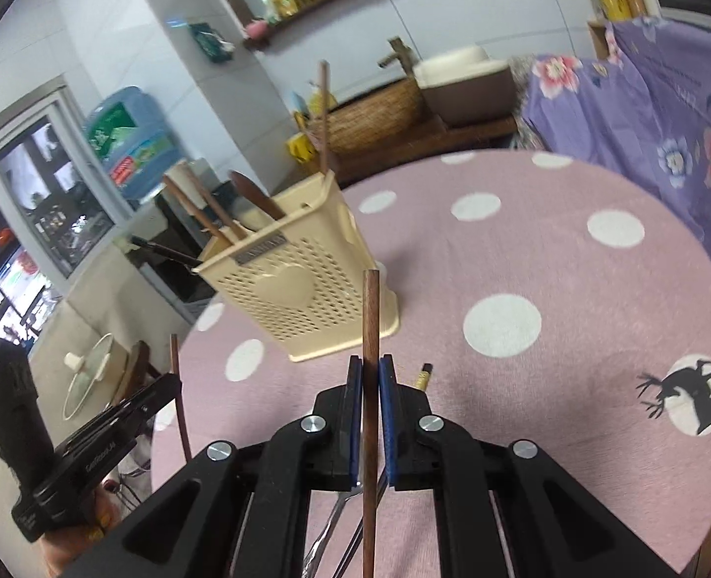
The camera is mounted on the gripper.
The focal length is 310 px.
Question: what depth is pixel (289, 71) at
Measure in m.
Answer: Its depth is about 0.992 m.

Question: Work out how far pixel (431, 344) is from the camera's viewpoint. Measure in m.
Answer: 0.270 m from the camera.

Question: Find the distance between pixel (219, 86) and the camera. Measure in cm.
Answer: 79.9 cm.

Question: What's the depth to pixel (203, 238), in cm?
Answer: Depth: 90.6 cm.

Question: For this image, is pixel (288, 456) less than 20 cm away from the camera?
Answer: Yep.

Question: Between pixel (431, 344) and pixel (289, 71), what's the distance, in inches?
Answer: My estimate is 48.4 in.

